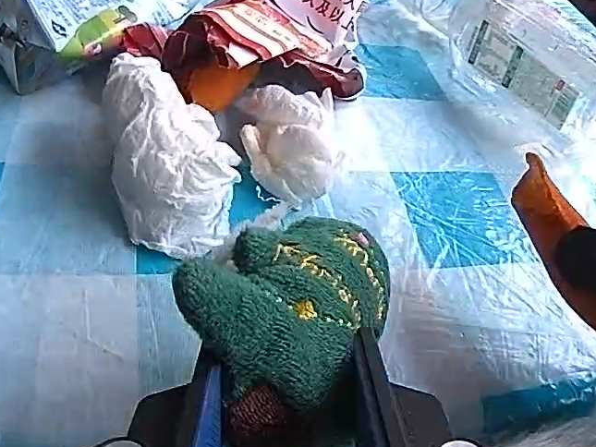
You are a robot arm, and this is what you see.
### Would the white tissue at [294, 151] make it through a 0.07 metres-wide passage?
Yes.

